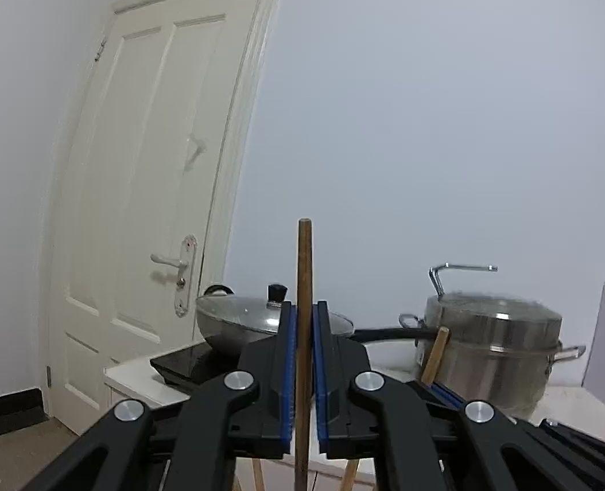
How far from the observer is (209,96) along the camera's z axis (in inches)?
41.88

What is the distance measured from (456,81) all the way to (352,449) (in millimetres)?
1012

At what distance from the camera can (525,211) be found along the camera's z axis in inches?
30.89

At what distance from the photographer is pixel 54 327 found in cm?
125.8

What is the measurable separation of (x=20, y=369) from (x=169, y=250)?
1.070 m

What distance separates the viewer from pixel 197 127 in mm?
1069

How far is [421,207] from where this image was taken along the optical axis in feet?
2.838

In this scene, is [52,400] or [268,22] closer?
[268,22]

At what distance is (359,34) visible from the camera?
931mm

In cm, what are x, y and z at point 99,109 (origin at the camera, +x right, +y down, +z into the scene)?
(-85.3, -55.3, 123.6)

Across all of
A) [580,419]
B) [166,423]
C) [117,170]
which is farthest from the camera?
[117,170]

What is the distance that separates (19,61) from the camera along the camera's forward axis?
97.4 cm

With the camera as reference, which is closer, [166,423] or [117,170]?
[166,423]

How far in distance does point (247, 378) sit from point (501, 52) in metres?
1.107

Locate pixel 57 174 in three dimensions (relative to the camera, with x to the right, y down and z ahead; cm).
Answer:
(-107.6, -29.4, 127.1)

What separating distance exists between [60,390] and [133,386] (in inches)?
46.22

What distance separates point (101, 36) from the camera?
1.270 metres

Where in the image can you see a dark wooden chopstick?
(305, 270)
